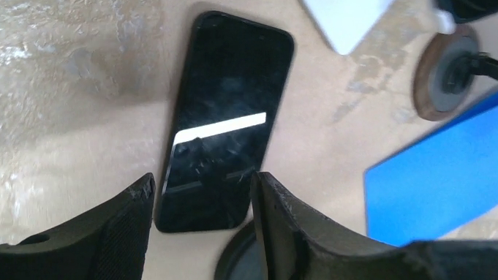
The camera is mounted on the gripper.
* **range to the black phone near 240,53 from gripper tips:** 8.3 cm.
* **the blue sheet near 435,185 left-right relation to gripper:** Right.
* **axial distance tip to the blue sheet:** 10.4 cm.
